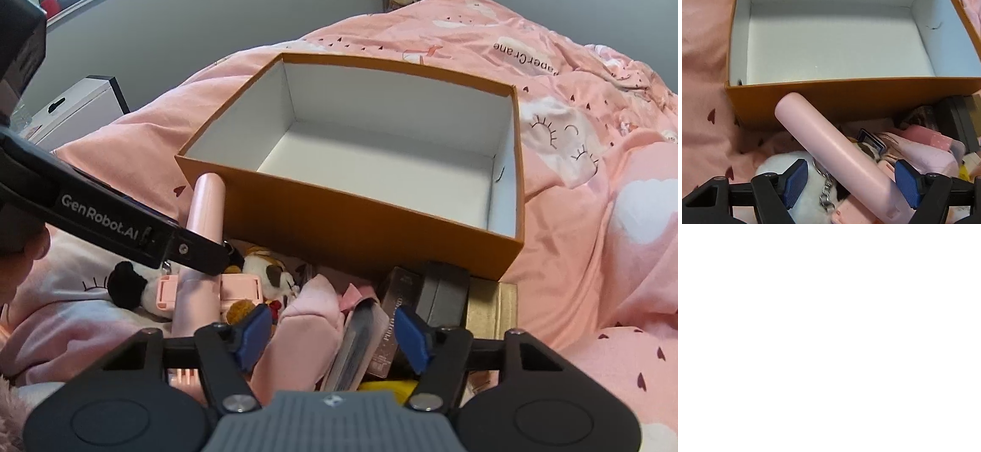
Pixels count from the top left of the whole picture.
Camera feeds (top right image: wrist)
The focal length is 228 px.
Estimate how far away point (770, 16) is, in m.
0.321
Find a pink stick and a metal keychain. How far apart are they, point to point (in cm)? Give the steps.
Pink stick: pixel (832, 148), depth ≈ 15.4 cm
Metal keychain: pixel (825, 191), depth ≈ 15.7 cm
Difference in the image plane ≈ 3.3 cm
Depth difference = 15.7 - 15.4 = 0.3 cm
Total distance = √(difference in the image plane² + depth difference²) = √(3.3² + 0.3²) = 3.3 cm
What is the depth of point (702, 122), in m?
0.182
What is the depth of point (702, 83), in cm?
19.3
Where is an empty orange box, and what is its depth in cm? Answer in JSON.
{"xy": [851, 96], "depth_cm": 20.7}
